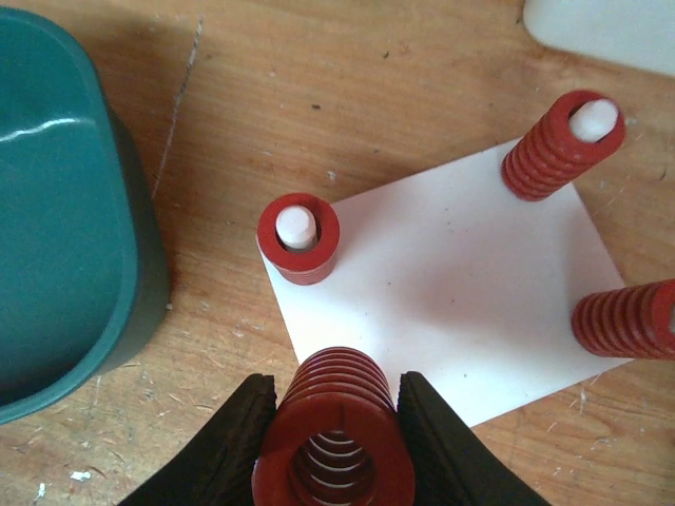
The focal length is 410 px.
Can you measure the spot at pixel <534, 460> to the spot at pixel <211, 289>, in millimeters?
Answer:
approximately 178mm
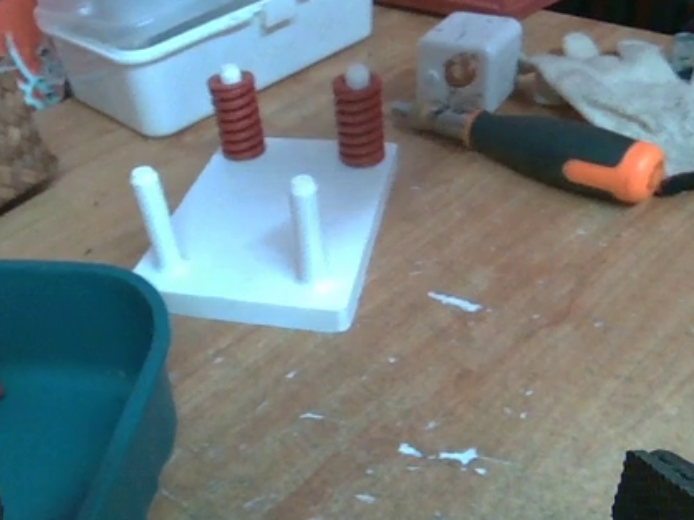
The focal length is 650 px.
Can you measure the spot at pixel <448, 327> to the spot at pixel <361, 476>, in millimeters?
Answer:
approximately 90mm
